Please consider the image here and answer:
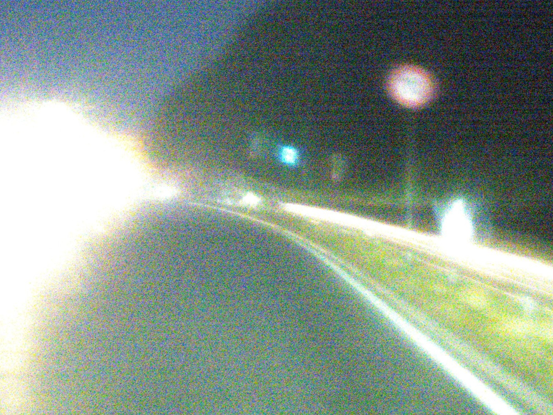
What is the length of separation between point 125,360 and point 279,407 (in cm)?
257

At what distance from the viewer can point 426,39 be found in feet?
62.5

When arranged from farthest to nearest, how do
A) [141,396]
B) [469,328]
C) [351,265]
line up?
[351,265]
[469,328]
[141,396]

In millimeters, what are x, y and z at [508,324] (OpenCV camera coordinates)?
(2098, 1047, 11446)

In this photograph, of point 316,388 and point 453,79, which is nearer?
point 316,388

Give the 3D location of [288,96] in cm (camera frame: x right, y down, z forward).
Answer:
(19, -168, 1925)

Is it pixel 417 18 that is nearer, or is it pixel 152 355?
pixel 152 355

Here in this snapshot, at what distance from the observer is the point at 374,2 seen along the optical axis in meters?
19.0

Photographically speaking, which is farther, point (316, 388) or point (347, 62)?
point (347, 62)

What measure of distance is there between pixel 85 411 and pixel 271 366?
242 centimetres

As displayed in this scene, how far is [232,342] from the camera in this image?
12073 mm

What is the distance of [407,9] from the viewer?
19026 millimetres

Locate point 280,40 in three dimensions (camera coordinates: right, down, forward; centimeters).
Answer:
(5, -253, 1920)

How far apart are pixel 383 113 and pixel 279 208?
2.14 meters

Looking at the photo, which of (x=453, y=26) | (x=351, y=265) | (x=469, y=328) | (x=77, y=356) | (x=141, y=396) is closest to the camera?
(x=141, y=396)

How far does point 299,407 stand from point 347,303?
10.4m

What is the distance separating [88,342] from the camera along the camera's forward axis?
11.9 m

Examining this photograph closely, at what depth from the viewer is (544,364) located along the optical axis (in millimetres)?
9474

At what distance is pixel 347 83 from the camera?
19327 millimetres

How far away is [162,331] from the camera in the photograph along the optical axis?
1272cm

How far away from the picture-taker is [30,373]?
10084 millimetres

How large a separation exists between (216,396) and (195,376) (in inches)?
37.7

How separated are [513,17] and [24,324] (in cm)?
898
